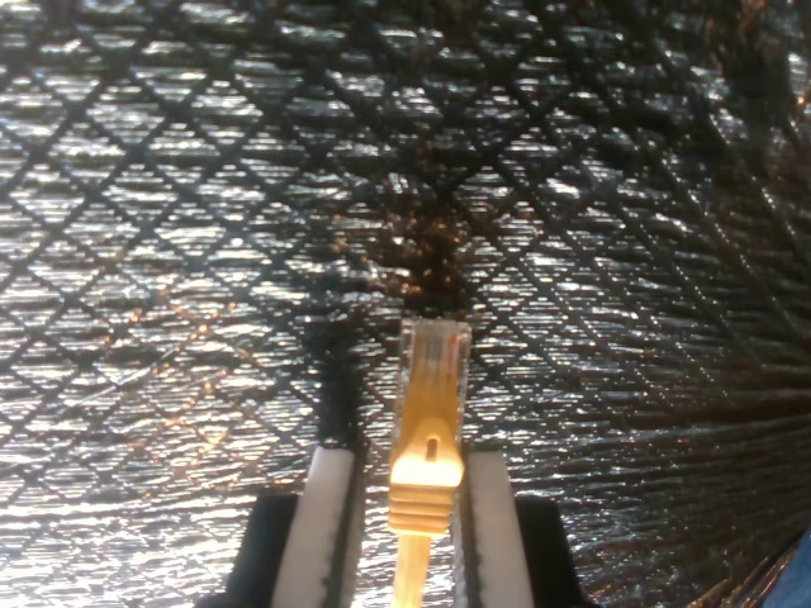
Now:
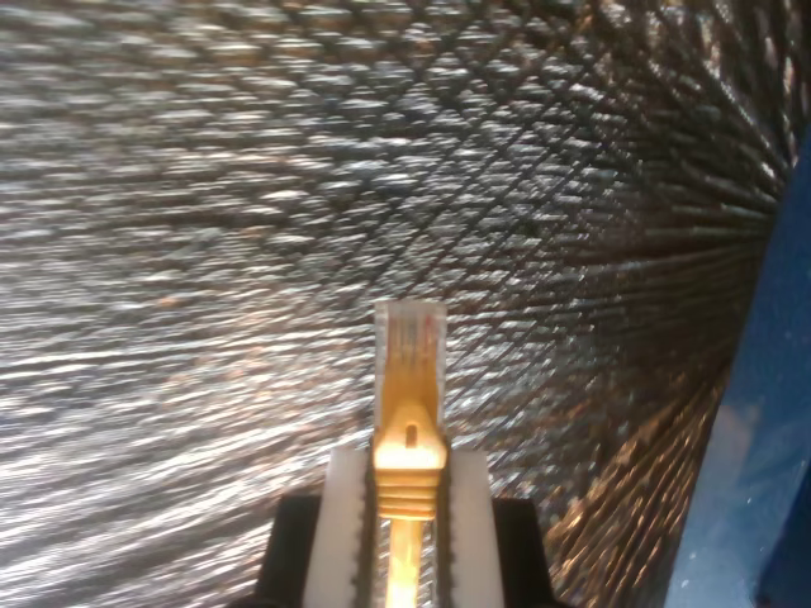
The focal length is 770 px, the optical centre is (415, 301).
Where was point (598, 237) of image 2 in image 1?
[660, 396]
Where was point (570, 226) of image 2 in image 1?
[624, 382]
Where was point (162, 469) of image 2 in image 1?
out of view
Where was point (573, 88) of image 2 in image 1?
[653, 218]
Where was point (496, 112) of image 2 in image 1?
[543, 242]
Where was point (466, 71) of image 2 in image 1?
[509, 191]
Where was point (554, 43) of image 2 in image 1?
[636, 163]
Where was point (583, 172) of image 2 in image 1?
[651, 320]
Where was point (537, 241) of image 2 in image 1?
[577, 398]
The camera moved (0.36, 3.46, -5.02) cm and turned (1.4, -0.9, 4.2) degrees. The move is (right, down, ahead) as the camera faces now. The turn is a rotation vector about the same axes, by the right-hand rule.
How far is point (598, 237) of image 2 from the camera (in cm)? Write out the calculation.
In image 1: (660, 396)
Lens distortion: small
Corrected for the turn = (660, 396) rotated by (-1.4, 0.9, -4.2) degrees = (681, 397)
Disparity in y = 397 - 237 = 160 px
Pixels from centre = 397 - 301 = 96 px
Depth = (focal length * move down - pixels from centre * move ahead) / disparity = (770 * 3.46 - 96 * (-5.02)) / 160 = (2664.2 - (-481.92)) / 160 = 3146.12 / 160 = 19.7 cm
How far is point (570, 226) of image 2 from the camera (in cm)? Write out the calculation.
In image 1: (624, 382)
Lens distortion: small
Corrected for the turn = (624, 382) rotated by (-1.4, 0.9, -4.2) degrees = (644, 385)
Disparity in y = 385 - 226 = 159 px
Pixels from centre = 385 - 301 = 84 px
Depth = (focal length * move down - pixels from centre * move ahead) / disparity = (770 * 3.46 - 84 * (-5.02)) / 159 = (2664.2 - (-421.68)) / 159 = 3085.88 / 159 = 19.4 cm
